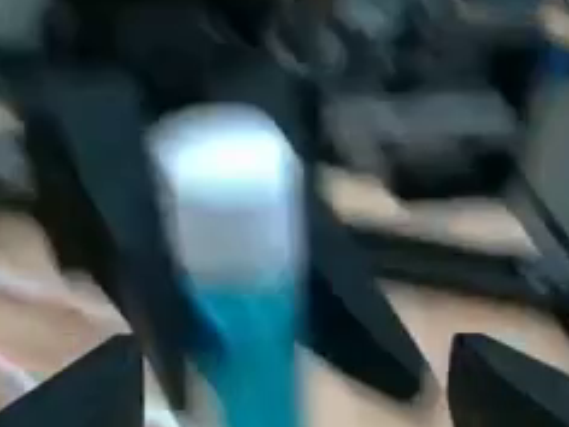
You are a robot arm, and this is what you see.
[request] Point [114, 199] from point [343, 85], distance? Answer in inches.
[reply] Somewhere around 2.7 inches.
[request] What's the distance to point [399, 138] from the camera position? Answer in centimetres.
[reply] About 19.8 centimetres from the camera.
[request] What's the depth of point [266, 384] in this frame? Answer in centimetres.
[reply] It's roughly 13.9 centimetres from the lens.
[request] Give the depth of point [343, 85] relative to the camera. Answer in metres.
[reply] It's 0.198 metres away.
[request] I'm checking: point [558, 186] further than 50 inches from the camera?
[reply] yes
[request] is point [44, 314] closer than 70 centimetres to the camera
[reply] yes
